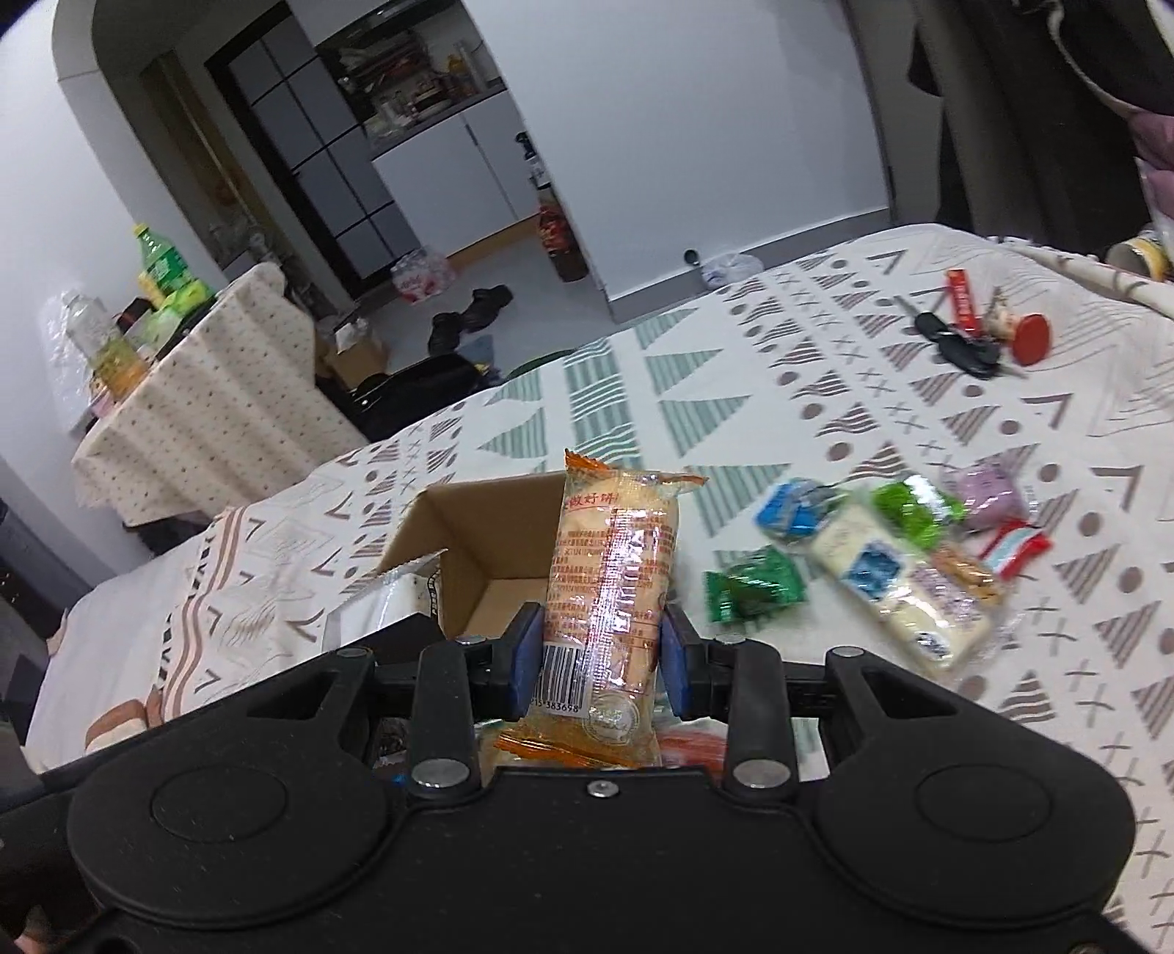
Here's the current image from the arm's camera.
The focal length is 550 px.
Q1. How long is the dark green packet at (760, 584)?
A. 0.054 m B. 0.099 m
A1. A.

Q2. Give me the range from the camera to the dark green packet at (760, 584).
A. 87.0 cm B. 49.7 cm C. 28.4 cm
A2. C.

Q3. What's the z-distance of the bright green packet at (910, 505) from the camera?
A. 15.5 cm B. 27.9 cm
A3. B.

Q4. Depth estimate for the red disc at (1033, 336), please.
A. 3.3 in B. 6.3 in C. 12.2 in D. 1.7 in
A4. C.

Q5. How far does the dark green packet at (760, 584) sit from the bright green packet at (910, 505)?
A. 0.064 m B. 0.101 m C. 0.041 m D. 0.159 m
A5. B.

